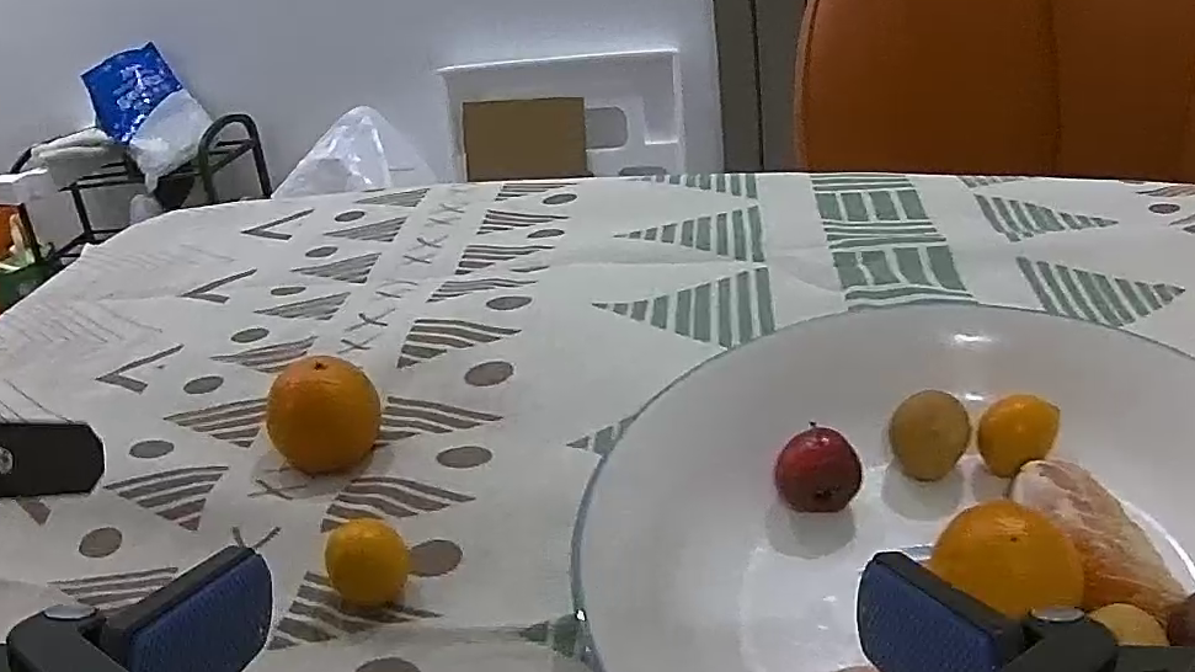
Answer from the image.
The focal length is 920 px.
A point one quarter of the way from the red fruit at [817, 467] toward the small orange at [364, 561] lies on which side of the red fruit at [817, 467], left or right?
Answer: left
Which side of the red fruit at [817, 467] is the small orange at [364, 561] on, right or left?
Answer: left
